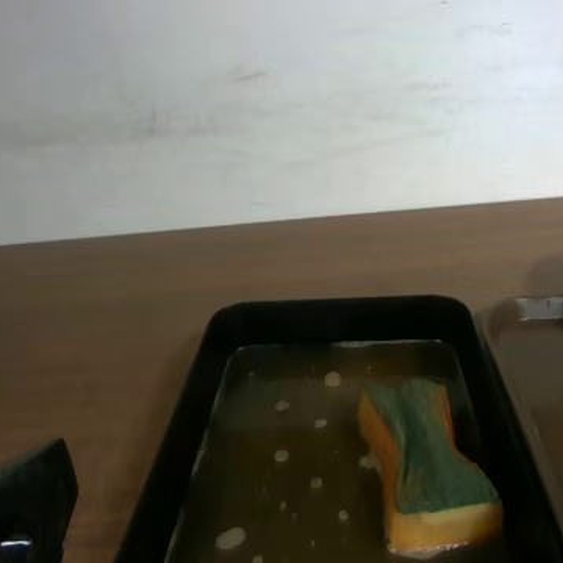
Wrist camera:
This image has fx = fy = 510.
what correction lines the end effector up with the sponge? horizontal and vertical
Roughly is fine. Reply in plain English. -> Needs 5 cm right and 13 cm down to point at the sponge.
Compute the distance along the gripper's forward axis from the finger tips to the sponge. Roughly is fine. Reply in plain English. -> Roughly 11 cm.
